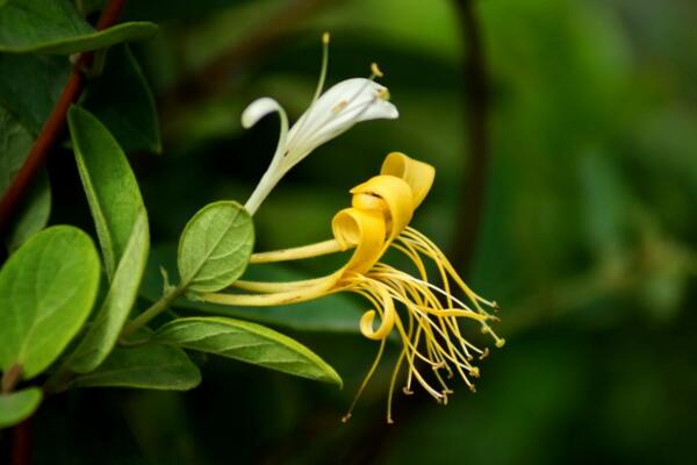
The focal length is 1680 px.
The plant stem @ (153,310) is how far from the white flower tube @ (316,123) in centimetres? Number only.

3.8

